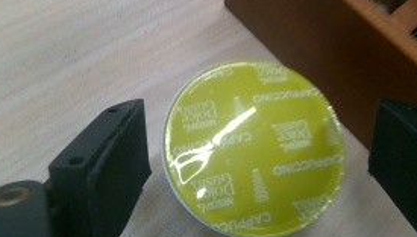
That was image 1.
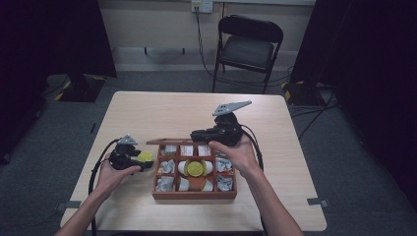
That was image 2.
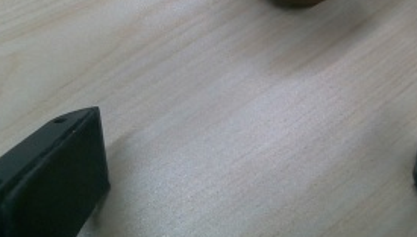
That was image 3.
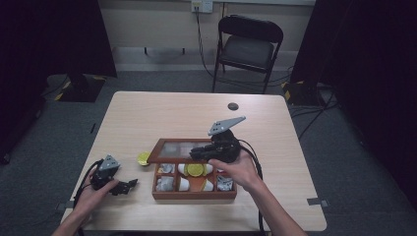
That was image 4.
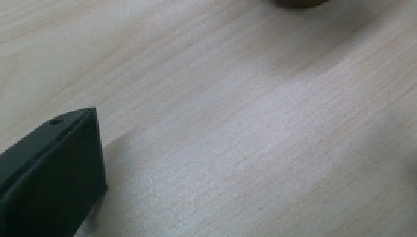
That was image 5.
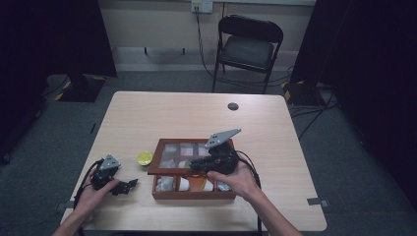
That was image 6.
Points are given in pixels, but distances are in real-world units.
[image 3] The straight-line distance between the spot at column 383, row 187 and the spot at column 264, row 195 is 3.7 cm.
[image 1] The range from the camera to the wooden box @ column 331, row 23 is 10.9 cm.
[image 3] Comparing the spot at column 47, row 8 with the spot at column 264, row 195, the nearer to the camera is the spot at column 264, row 195.
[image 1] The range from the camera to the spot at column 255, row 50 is 14.9 cm.
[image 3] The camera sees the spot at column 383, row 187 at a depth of 10.0 cm.
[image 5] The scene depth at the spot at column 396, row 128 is 10.6 cm.
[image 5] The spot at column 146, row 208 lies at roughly 10.2 cm from the camera.
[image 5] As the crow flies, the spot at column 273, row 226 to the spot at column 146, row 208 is 3.8 cm.
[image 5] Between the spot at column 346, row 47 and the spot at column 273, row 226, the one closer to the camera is the spot at column 273, row 226.
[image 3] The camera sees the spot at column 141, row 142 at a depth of 11.0 cm.
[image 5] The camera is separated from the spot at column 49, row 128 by 7.7 cm.
